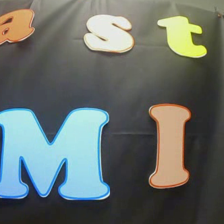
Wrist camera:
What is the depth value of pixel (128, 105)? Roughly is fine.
668 mm
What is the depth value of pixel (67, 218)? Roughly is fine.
544 mm
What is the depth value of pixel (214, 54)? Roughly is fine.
815 mm
